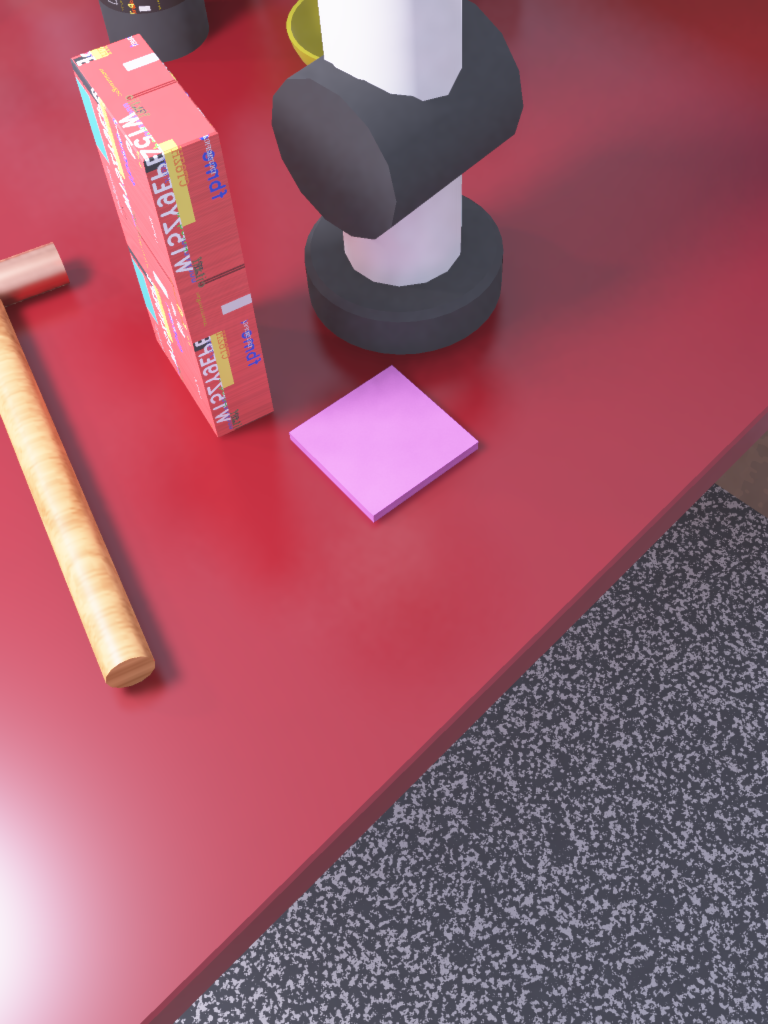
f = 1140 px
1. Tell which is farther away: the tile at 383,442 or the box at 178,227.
tile
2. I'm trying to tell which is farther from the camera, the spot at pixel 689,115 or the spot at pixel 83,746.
spot at pixel 689,115
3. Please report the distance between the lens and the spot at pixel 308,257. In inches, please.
26.5
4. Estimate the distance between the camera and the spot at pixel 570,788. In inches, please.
48.6
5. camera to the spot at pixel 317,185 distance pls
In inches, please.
23.9
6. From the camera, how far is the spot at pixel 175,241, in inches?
20.7
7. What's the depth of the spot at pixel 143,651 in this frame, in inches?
21.5
